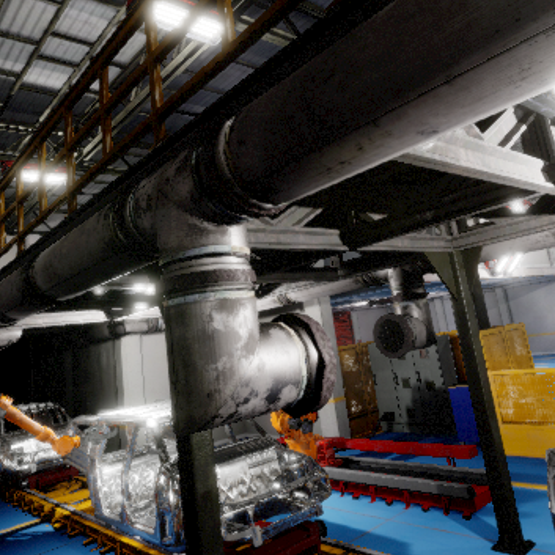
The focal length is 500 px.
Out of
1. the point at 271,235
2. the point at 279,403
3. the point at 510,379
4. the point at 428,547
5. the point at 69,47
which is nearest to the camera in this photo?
the point at 279,403

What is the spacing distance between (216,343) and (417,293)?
508 centimetres

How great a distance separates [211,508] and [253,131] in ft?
8.62

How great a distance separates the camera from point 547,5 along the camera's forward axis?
1.20 metres

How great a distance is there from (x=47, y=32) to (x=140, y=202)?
886 cm

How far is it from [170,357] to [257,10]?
9225 mm

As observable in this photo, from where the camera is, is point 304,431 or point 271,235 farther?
point 304,431

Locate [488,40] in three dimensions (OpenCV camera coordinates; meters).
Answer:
(0.59, -0.66, 1.32)

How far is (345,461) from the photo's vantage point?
9673mm

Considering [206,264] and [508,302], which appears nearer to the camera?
[206,264]

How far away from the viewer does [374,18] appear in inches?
64.0

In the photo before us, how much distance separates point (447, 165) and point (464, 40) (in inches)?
52.8

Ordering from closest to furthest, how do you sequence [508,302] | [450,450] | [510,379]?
[450,450], [510,379], [508,302]

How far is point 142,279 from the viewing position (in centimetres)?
577

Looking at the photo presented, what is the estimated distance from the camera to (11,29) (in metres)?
9.45

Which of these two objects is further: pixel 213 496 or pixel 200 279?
pixel 213 496

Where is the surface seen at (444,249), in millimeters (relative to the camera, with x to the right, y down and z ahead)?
(2064, -373, 6167)

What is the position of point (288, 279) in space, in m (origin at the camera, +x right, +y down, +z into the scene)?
(0.16, -0.01, 7.15)

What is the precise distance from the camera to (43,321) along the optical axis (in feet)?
29.0

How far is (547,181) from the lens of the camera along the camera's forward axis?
356 cm

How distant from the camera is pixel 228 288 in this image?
259 centimetres

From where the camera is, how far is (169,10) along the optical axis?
23.8ft

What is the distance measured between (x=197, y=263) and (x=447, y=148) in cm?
149
